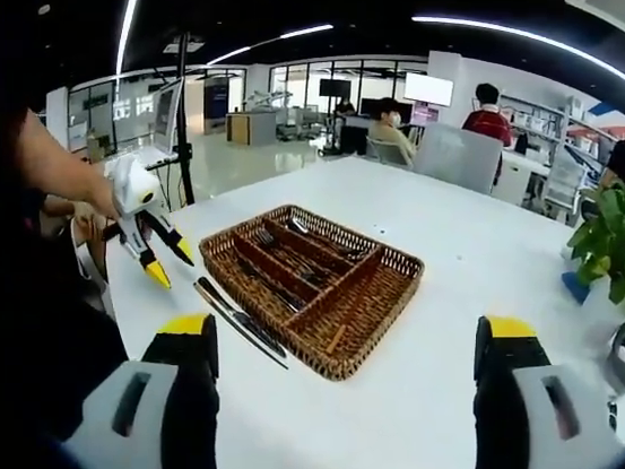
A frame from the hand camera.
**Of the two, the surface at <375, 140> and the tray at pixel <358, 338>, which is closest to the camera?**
the tray at pixel <358, 338>

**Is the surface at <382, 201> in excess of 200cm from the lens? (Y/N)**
N

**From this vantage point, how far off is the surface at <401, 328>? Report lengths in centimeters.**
The depth is 33.3cm.

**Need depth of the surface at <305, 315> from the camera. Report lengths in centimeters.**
That's 31.8cm.

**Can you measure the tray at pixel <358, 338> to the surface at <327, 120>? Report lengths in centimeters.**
approx 576.5cm

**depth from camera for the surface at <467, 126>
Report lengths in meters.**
Around 1.656m.

